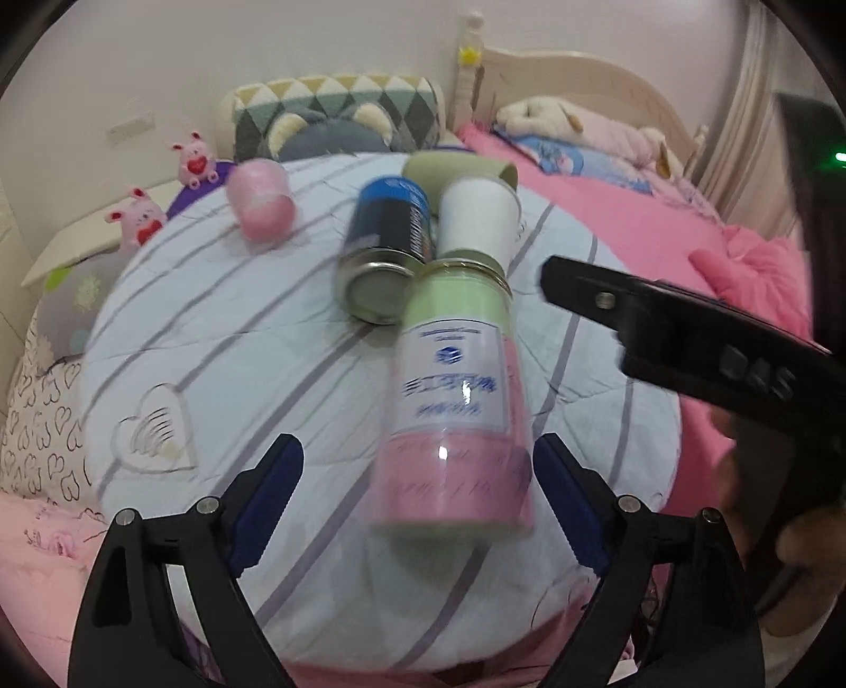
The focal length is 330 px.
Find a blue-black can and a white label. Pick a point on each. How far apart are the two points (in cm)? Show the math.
Blue-black can: pixel (386, 247), depth ~ 17.8 cm
White label: pixel (450, 378), depth ~ 12.1 cm
Offset in the image plane ~ 7.4 cm
Depth offset = 17.8 - 12.1 = 5.7 cm
Distance = sqrt(offset in the image plane**2 + depth offset**2) = sqrt(7.4**2 + 5.7**2) = 9.3 cm
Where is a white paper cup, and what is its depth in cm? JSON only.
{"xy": [480, 208], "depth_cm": 22.2}
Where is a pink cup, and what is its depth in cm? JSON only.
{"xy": [257, 184], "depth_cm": 23.7}
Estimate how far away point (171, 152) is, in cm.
81.4
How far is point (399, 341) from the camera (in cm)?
15.0
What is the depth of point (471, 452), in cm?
10.3
